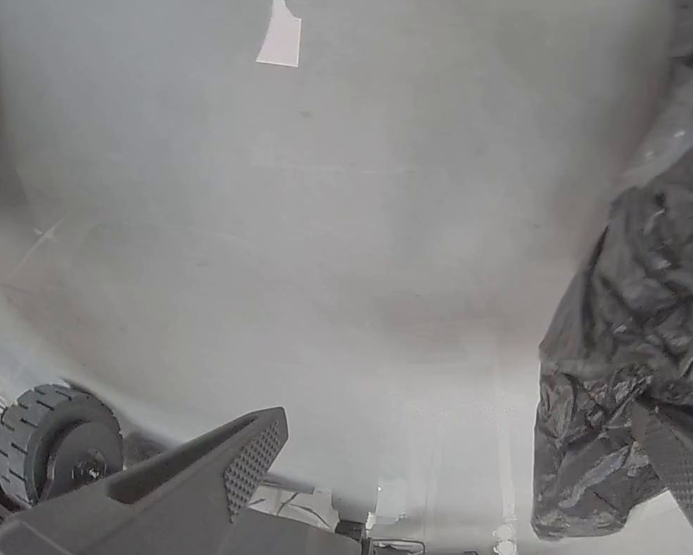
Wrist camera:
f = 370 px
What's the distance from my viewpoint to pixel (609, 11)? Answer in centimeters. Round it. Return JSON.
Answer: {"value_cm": 6}
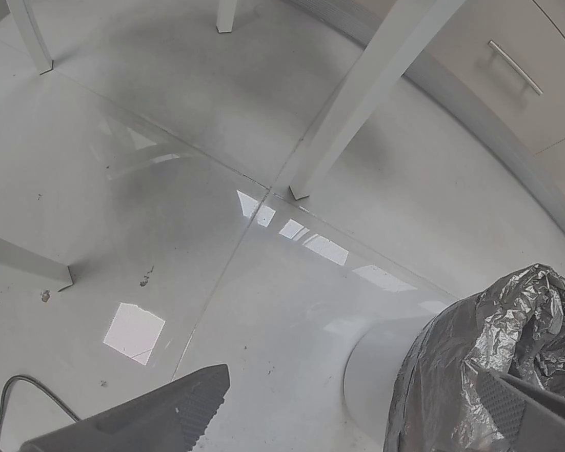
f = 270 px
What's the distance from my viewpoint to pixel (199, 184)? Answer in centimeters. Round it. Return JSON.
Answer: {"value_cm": 36}
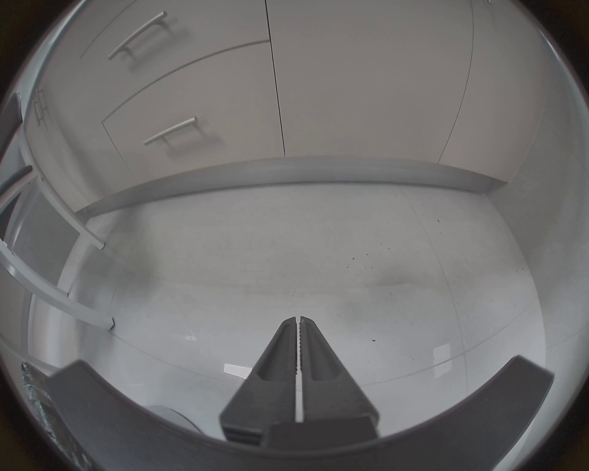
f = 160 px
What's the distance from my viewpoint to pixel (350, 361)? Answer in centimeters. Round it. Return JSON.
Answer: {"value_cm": 19}
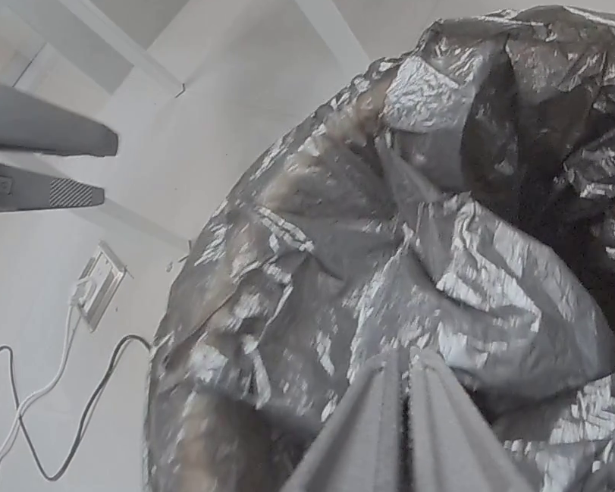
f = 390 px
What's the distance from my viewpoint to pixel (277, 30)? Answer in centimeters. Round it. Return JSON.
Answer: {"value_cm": 65}
